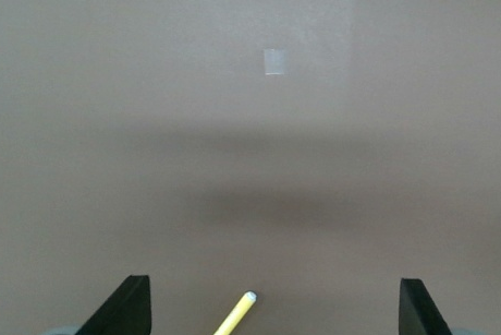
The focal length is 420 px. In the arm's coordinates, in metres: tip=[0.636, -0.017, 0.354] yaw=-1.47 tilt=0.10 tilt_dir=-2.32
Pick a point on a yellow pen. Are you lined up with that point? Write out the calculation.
Yellow pen: pixel (247, 299)
Going straight down, the gripper lands at: (275, 131)
Error right in the image ≈ -0.043 m
Error up in the image ≈ -0.217 m
Image right, in the arm's axes = (cos(yaw), sin(yaw)) = (cos(-1.47), sin(-1.47)) = (0.101, -0.995)
Image up, in the arm's axes = (-sin(yaw), cos(yaw)) = (0.995, 0.101)
Move = error right × image right + error up × image up = -0.043 × (0.101, -0.995) + (-0.217) × (0.995, 0.101) = (-0.220, 0.021) m
New position = tip + move = (0.636, -0.017) + (-0.220, 0.021) = (0.416, 0.004) m
Distance to move = √((-0.220)² + 0.021²) = 0.221 m
Lined up (within 0.02 m)? 0.221 ≥ 0.02, so no
